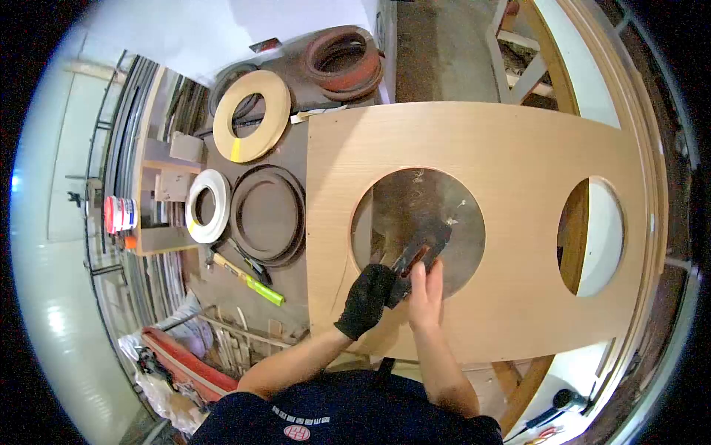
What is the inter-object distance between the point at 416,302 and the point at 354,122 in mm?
400

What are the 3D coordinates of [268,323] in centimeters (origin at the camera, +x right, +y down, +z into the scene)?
(-66.3, 75.1, 149.3)

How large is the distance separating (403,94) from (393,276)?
118.8 centimetres

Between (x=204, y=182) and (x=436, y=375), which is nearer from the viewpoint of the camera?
(x=436, y=375)

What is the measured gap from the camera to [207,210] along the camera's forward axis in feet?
2.072

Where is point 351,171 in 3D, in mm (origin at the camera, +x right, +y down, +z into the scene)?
(-15, -113, 497)

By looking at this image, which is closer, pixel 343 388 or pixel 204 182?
pixel 343 388

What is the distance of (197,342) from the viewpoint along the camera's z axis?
1.317 meters

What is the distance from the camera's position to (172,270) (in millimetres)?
1631

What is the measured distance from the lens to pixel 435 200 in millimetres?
1201

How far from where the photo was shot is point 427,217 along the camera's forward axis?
1.206 meters

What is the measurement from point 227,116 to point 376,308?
675mm

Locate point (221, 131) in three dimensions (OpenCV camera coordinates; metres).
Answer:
(-0.418, -0.277, 0.568)

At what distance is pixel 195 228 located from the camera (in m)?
0.618

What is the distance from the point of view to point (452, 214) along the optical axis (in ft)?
3.913

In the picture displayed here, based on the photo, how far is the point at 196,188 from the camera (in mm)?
604

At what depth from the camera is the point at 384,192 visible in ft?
3.990

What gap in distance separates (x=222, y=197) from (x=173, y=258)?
1765 millimetres

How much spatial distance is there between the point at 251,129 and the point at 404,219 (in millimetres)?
887

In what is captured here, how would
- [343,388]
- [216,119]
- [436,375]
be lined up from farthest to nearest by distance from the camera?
1. [216,119]
2. [343,388]
3. [436,375]

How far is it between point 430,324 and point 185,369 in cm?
103.7

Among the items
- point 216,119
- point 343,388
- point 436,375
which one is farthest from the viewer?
point 216,119
